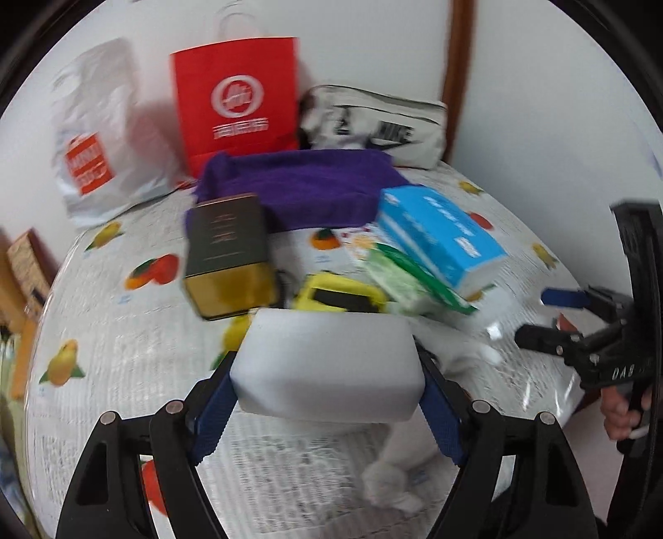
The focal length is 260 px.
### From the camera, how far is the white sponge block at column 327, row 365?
98 mm

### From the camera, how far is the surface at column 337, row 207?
314 mm

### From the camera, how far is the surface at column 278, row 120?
406 mm

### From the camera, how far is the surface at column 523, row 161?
452 mm

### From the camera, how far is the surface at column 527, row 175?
458 mm

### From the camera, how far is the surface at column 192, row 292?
194 mm

